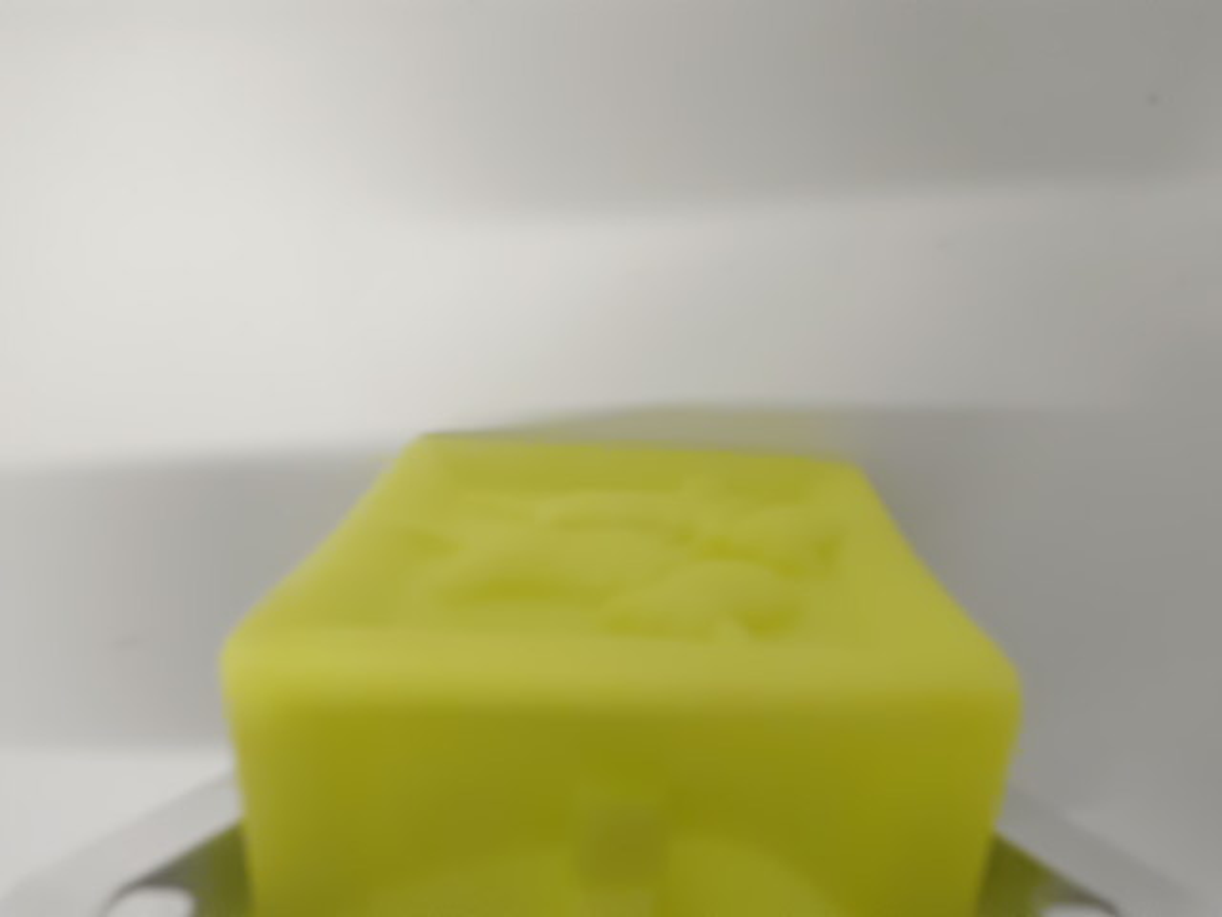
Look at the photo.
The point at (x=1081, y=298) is 0.000 metres above the work surface.
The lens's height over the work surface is 0.110 metres.
